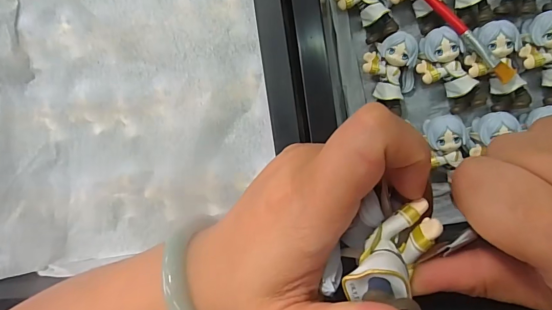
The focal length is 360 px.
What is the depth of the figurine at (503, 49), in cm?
25.5
